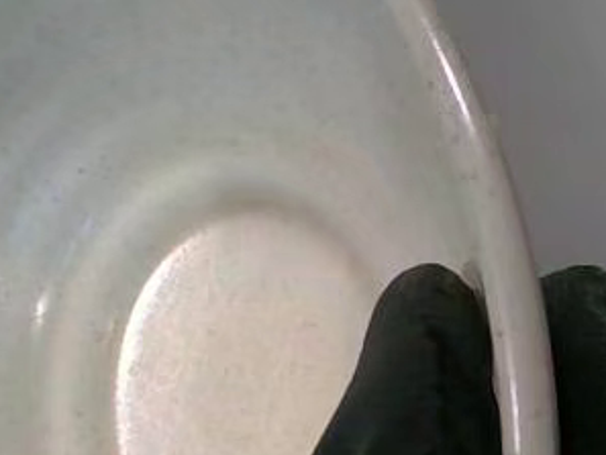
Tell me the distance from the viewpoint to pixel 596,427. I need it in centimeters. Just the number.
=> 6.2
Q: distance between pixel 94,145 and pixel 123,409, in centimeters? Just the number.
=> 4.9
Straight-line distance, pixel 596,427 to pixel 11,160, in centimeters? Just the number.
=> 13.2
Give the depth of pixel 11,160 relative to the camera. I need it in centimeters. Just the number.
=> 16.6
Please report the distance between the lens and pixel 123,409. I need it in centimeters. Just the number.
=> 16.2
10cm — is pixel 129,372 closer than that to the camera? Write 1 for yes and 0 for no.
=> 0
how far away is pixel 47,172 from the camera in this shot
I need it in centimeters. Just the number.
=> 16.6
please estimate depth for pixel 94,145
I need it in centimeters. Just the number.
=> 16.2
